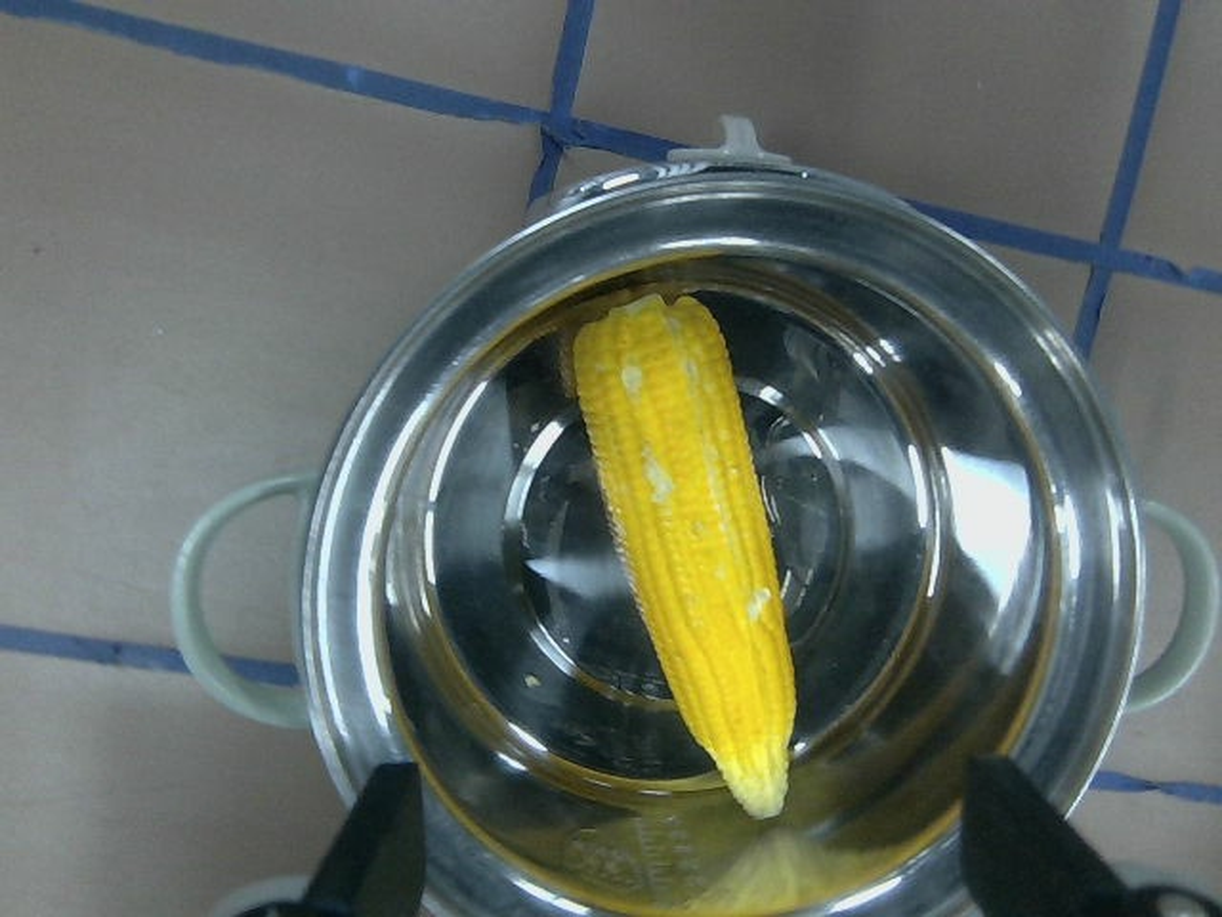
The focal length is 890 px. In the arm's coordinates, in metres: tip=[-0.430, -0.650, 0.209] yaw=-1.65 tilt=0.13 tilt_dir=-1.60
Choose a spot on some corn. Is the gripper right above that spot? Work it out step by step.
Corn: pixel (652, 363)
Going straight down, the gripper lands at: (592, 563)
Error right in the picture ≈ 0.014 m
Error up in the picture ≈ 0.075 m
Picture right, in the arm's axes = (cos(yaw), sin(yaw)) = (cos(-1.65), sin(-1.65)) = (-0.079, -0.997)
Picture up, in the arm's axes = (-sin(yaw), cos(yaw)) = (0.997, -0.079)
Move = error right × picture right + error up × picture up = 0.014 × (-0.079, -0.997) + 0.075 × (0.997, -0.079) = (0.074, -0.020) m
Goal = tip + move = (-0.430, -0.650) + (0.074, -0.020) = (-0.356, -0.670) m
Length of the move = √(0.074² + (-0.020)²) = 0.077 m
Lined up (within 0.02 m)? 0.077 ≥ 0.02, so no
